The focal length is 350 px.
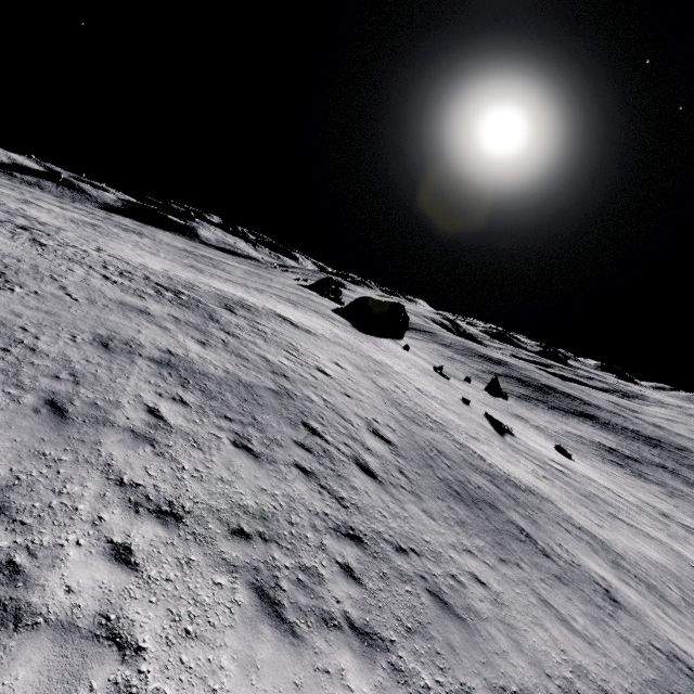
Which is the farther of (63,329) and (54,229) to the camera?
(54,229)

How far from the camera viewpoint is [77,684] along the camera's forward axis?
3.64m

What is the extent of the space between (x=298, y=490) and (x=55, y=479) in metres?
4.84

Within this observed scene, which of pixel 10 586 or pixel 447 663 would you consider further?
pixel 447 663

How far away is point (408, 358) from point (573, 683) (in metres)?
41.3

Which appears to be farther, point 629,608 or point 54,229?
point 54,229

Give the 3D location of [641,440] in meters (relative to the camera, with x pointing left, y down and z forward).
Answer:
(-61.03, 19.45, 71.94)

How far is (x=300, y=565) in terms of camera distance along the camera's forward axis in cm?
663

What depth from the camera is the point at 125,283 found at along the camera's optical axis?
1875 centimetres

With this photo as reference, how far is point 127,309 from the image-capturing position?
1494 cm

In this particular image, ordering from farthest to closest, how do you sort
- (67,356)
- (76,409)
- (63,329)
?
(63,329), (67,356), (76,409)

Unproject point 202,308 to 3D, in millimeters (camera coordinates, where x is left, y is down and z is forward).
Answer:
(8481, -2255, 20328)

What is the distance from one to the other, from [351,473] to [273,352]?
8.95 metres

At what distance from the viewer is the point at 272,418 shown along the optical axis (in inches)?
445

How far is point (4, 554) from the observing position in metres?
4.40

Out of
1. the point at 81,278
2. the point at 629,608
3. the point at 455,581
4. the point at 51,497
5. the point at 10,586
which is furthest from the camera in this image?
the point at 81,278

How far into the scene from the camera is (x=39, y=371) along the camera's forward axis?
26.7 ft

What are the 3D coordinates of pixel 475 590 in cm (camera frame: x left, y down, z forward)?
(-318, 603, 859)

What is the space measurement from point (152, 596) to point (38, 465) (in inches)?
119

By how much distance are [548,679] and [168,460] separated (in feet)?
29.9

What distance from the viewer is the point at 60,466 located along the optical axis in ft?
19.5

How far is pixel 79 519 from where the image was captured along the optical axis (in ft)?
17.2

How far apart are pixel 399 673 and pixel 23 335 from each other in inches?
459
